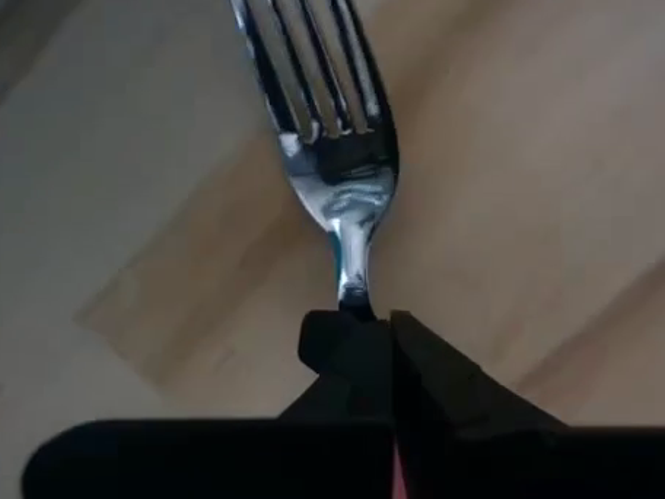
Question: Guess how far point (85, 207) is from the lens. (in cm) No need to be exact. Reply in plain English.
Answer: The range from the camera to point (85, 207) is 11cm.

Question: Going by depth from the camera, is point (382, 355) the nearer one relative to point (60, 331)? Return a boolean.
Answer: true

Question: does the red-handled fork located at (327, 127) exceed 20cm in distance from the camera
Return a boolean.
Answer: false

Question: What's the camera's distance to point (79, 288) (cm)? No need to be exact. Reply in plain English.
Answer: Point (79, 288) is at a depth of 12cm.

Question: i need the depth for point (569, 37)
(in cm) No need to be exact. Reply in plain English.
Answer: Relative to the camera, point (569, 37) sits at a depth of 11cm.

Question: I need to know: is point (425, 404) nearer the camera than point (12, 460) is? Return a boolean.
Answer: true

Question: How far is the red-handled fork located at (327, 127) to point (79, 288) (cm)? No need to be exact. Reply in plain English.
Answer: The real-world distance between the red-handled fork located at (327, 127) and point (79, 288) is approximately 7cm.

